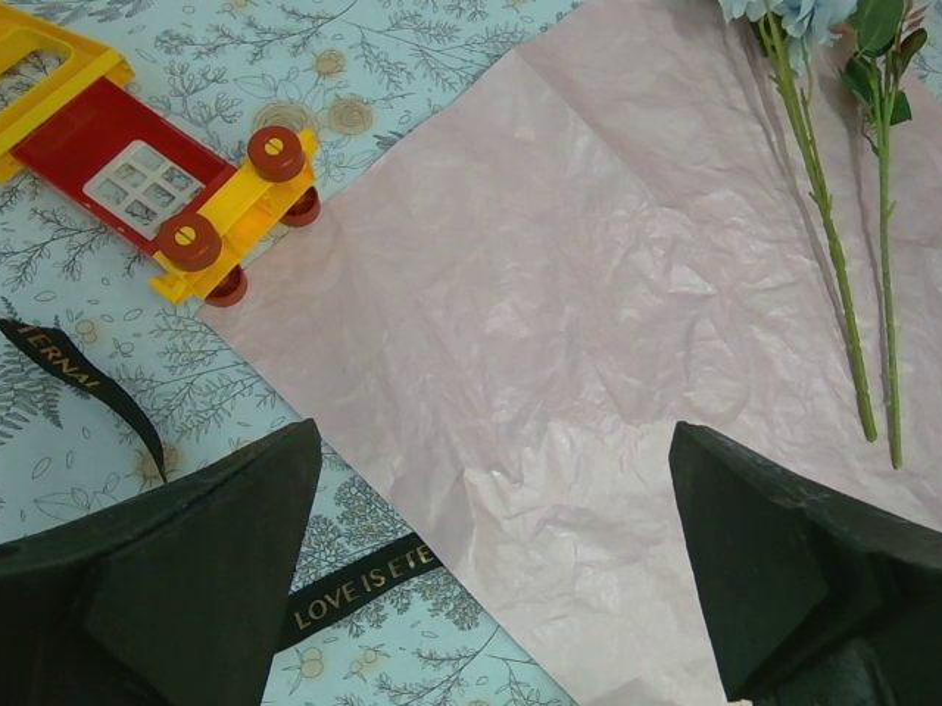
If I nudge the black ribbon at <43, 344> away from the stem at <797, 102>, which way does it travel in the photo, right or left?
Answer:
left
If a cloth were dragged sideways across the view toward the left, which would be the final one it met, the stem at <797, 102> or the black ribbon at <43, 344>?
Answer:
the black ribbon
